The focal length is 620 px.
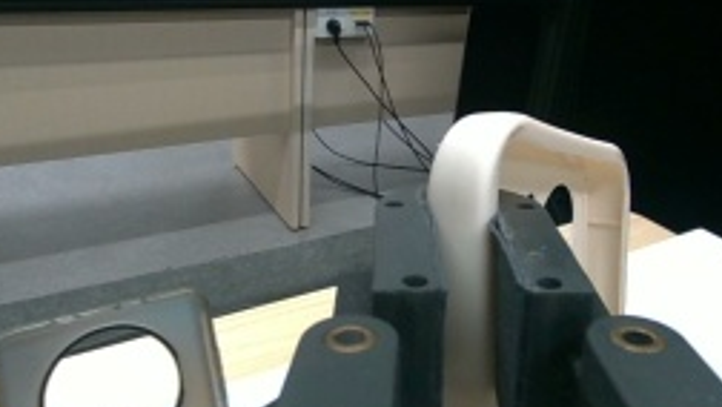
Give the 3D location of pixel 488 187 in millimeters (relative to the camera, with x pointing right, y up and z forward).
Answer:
(20, 3, 98)

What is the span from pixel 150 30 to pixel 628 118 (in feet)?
3.74

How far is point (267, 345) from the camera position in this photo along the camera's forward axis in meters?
0.49

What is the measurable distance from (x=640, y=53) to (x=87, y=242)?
5.185 ft

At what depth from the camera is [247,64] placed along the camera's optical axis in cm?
166.3

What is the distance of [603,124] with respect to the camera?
1422 mm

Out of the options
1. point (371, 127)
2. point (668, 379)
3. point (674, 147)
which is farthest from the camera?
point (371, 127)

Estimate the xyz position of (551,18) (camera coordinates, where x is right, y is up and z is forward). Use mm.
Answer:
(450, 436, 1434)

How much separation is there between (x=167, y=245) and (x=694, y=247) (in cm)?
154.8

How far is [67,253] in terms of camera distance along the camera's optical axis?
1.81 m

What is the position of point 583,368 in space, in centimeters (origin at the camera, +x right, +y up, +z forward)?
(2.6, -1.9, 7.0)

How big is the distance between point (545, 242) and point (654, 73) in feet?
4.49

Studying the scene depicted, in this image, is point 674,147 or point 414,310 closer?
point 414,310

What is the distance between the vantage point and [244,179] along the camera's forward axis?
7.538 ft

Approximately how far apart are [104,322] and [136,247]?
1.70 meters

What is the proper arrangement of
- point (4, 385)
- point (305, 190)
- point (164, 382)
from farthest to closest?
1. point (305, 190)
2. point (164, 382)
3. point (4, 385)

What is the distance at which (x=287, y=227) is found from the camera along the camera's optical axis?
1976 mm

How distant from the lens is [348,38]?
1695 mm

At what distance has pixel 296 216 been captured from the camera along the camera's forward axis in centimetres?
194.3

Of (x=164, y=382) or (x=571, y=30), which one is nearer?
(x=164, y=382)

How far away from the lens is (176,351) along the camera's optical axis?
25.6 centimetres

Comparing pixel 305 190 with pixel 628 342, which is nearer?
pixel 628 342

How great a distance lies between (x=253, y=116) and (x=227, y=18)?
279mm
